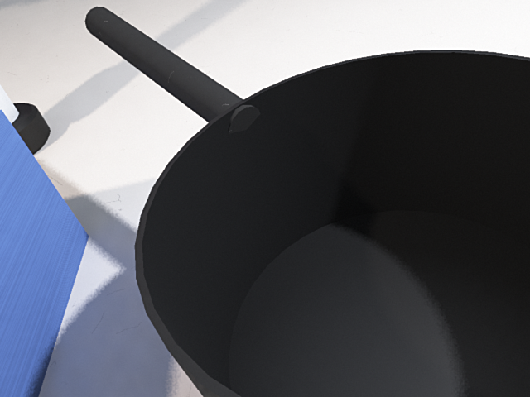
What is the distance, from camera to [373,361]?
0.784 ft

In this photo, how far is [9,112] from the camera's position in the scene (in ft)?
1.608

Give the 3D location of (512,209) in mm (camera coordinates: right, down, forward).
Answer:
(140, 6, 264)

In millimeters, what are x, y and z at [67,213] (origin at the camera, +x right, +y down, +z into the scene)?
(-149, 12, 351)

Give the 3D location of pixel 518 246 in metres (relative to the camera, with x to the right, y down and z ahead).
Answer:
(0.147, 0.028, 0.270)

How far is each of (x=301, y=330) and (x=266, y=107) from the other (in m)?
0.126

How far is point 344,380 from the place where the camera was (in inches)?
9.26

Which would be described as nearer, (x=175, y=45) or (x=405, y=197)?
(x=405, y=197)

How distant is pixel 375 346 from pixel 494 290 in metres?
0.073

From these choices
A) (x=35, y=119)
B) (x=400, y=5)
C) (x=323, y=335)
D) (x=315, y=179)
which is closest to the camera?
(x=323, y=335)

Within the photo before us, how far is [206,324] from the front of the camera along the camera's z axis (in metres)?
0.234

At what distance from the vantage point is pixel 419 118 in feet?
0.866

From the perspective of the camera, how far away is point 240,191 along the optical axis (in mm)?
264

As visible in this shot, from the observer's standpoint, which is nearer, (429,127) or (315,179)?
(429,127)

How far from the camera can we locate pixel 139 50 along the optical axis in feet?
0.960

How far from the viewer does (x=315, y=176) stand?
0.292 m

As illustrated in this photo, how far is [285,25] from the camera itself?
61.3 cm

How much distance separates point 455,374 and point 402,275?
0.212ft

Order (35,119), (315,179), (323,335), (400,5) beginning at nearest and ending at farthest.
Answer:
(323,335)
(315,179)
(35,119)
(400,5)

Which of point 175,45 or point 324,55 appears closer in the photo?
point 324,55

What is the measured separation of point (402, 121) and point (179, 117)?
282 mm

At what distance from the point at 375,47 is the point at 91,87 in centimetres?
36.2

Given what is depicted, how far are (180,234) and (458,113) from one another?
0.161 meters
